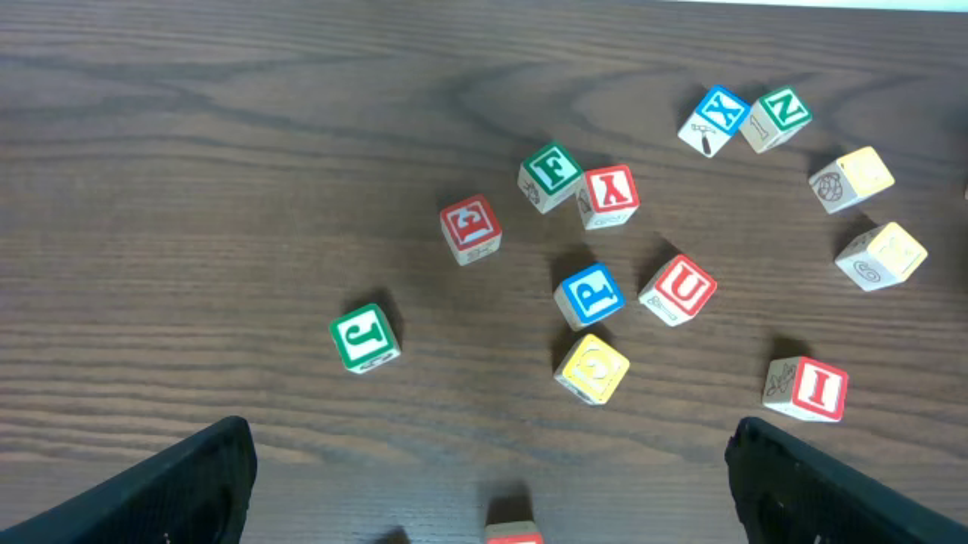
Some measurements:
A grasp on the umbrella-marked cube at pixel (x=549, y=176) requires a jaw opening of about 3.8 cm.
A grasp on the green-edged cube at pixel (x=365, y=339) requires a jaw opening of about 3.0 cm.
